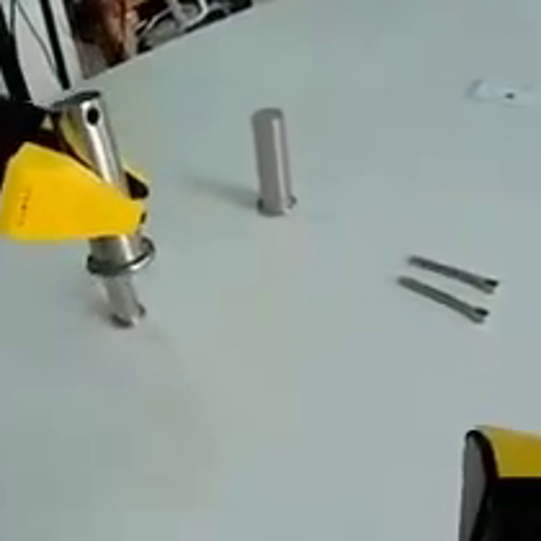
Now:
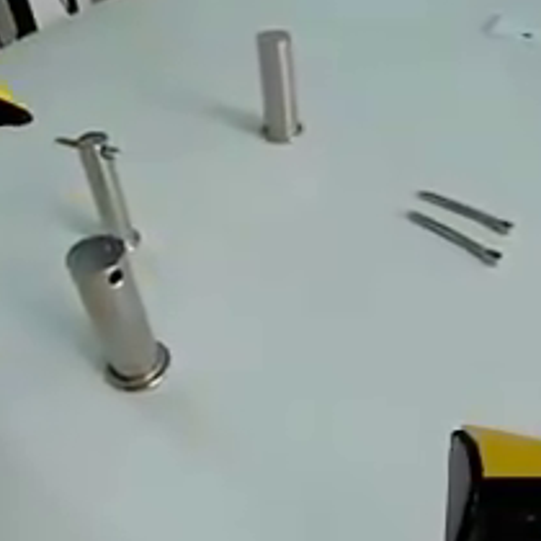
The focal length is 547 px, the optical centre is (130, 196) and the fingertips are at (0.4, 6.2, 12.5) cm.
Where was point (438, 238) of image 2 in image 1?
[427, 300]
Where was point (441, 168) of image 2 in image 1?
[430, 233]
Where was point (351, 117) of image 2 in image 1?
[343, 187]
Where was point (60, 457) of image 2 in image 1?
[69, 514]
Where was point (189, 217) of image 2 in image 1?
[190, 293]
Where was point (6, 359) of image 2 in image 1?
[15, 426]
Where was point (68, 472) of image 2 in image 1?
[77, 528]
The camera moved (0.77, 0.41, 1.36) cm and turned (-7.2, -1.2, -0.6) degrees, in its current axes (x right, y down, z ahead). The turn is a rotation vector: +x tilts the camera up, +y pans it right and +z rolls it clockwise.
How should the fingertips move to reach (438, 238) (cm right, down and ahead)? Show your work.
In image 1: (427, 300)
Lens distortion: too large to triangulate
Depth by eye ≈ 22.5 cm
Right of the camera ≈ 14.2 cm
Down from the camera ≈ 1.9 cm
From the fingertips = (right, down, depth) − fingertips = (14.2, 1.9, 22.5) − (0.4, 6.2, 12.5) = (13.8, -4.3, 10.0) cm
Between the fingers? no
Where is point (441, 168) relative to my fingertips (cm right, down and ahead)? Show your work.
In image 1: (430, 233)
Lens distortion: too large to triangulate
Depth by eye ≈ 26.4 cm
Right of the camera ≈ 16.9 cm
Down from the camera ≈ -1.5 cm
From the fingertips = (right, down, depth) − fingertips = (16.9, -1.5, 26.4) − (0.4, 6.2, 12.5) = (16.5, -7.7, 13.9) cm
Between the fingers? no
